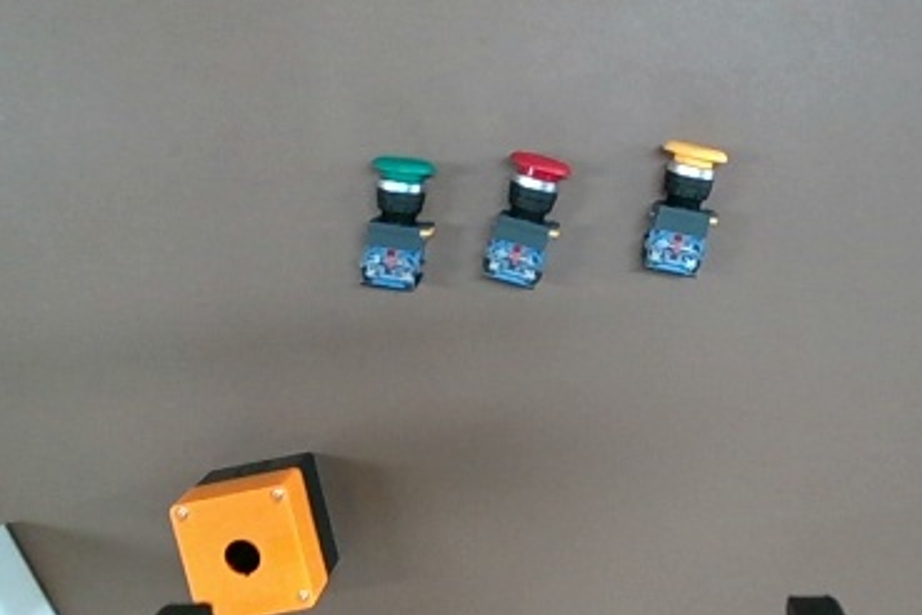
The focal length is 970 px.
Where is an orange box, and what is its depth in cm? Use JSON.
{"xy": [256, 546], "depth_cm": 58.3}
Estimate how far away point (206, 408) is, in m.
0.627
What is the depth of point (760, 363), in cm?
62.1
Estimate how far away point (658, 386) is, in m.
0.624
